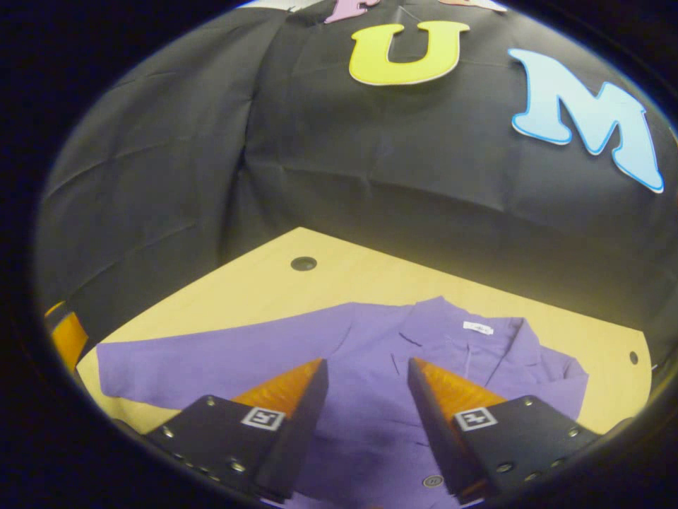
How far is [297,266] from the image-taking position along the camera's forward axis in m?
0.464

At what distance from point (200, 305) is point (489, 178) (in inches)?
22.55

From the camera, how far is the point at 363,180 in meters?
0.475

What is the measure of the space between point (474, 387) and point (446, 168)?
0.398 metres

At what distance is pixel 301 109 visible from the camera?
48.8 centimetres

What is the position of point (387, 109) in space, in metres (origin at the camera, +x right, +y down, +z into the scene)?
(0.086, -0.344, 0.375)

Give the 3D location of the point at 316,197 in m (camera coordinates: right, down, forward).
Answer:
(-0.063, -0.168, 0.575)

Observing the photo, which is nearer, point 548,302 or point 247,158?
point 548,302

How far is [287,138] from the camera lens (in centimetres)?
55.0

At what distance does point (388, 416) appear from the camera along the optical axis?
17.9 centimetres

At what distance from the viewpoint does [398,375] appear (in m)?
0.229

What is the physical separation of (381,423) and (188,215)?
0.872 meters

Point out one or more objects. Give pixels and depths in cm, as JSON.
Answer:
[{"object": "wooden table", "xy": [345, 283], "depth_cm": 41.1}, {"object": "purple button-up garment", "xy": [372, 339], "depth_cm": 28.6}]

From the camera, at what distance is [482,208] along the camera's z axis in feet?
1.121

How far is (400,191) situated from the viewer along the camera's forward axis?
1.420ft

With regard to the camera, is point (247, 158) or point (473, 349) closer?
point (473, 349)

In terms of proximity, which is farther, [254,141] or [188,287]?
[254,141]

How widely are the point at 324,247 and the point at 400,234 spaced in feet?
0.601
